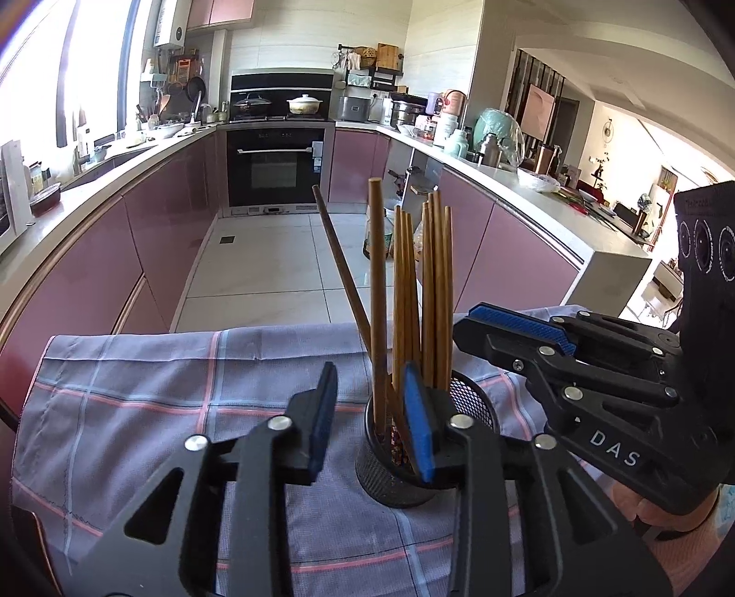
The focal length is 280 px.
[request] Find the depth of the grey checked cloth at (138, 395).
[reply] about 20.5 cm
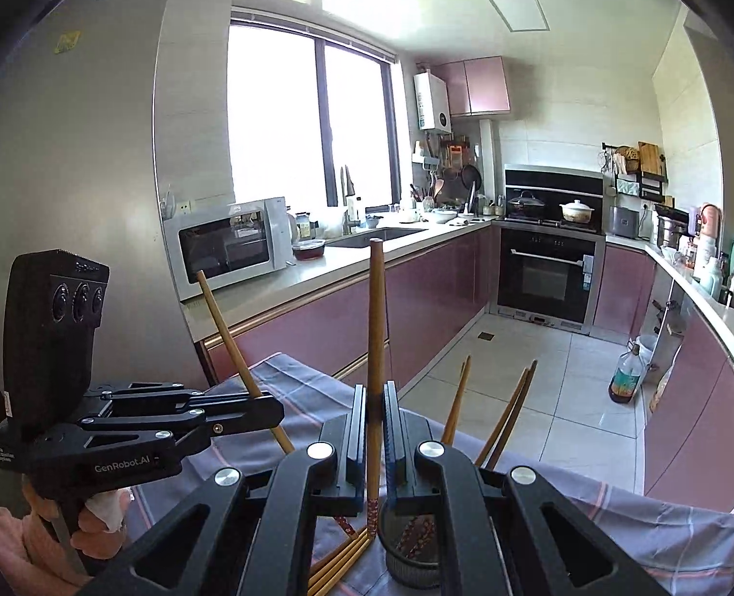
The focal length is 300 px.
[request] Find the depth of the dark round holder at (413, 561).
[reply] about 14.4 cm
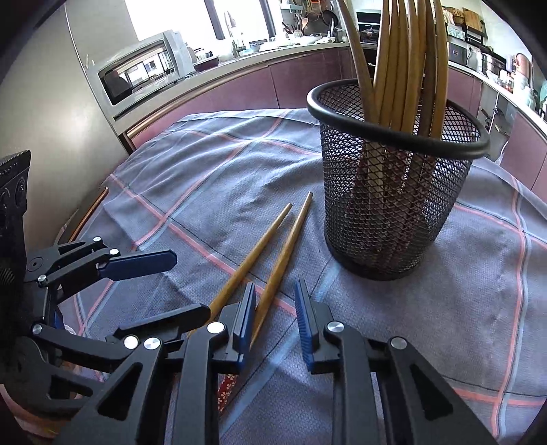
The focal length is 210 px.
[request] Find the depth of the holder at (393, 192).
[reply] about 7.0 cm
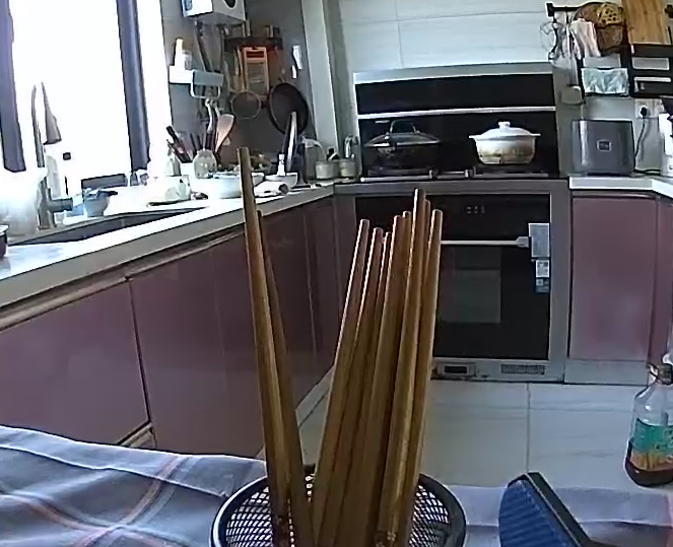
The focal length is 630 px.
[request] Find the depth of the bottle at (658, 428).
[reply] about 150.4 cm
